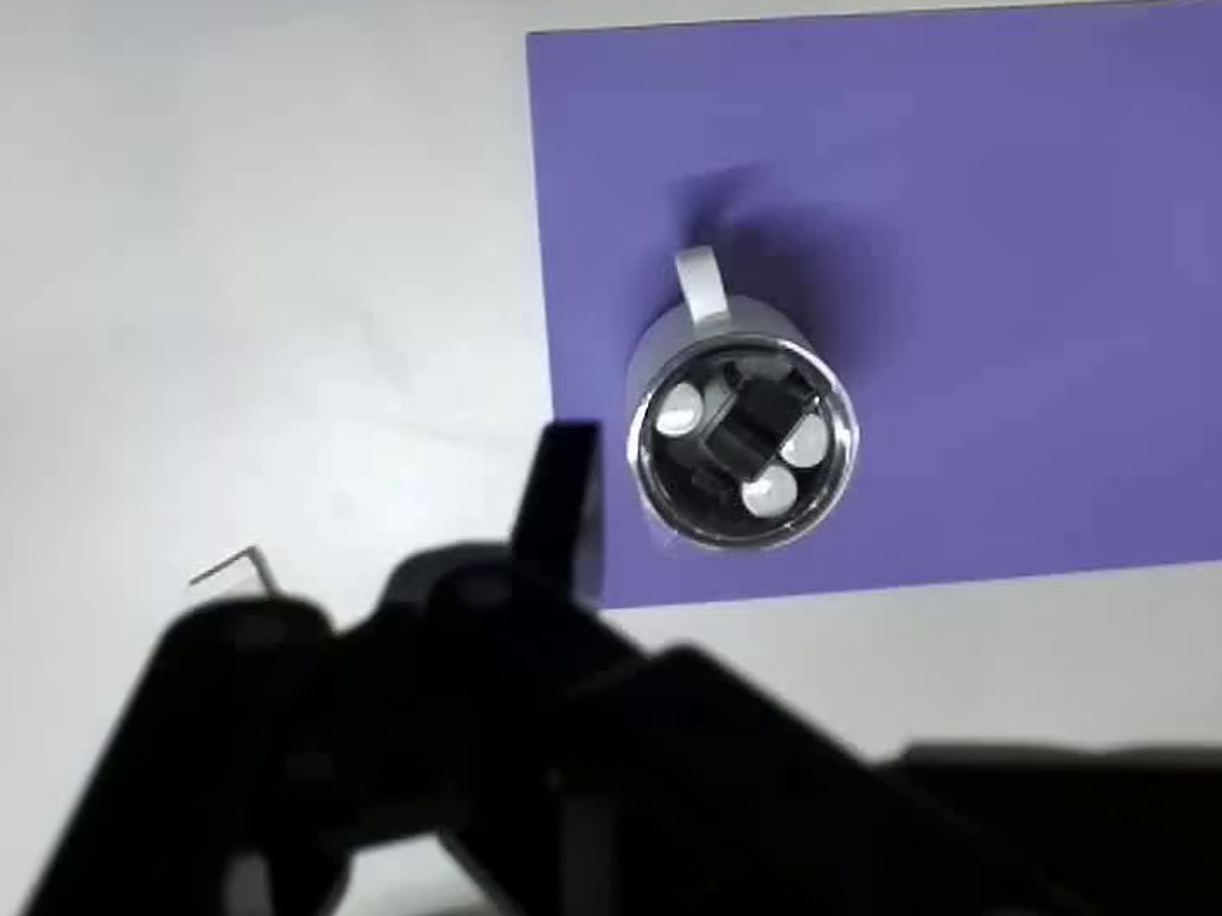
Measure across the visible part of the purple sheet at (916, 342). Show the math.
Physical span ≈ 25.8 cm
Edge pixels: (898, 14), (930, 580)
Span in the image = √((930 - 898)² + (580 - 14)²) = 567 px
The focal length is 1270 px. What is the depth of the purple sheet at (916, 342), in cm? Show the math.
Depth = focal length · physical span / span in the image = 1270 · 25.8 / 567 = 57.8 cm
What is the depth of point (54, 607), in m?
0.560
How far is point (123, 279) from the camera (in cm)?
53.6
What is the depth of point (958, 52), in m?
0.547
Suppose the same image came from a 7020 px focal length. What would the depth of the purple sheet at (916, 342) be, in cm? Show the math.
Depth = focal length · physical span / span in the image = 7020 · 25.8 / 567 = 319.4 cm
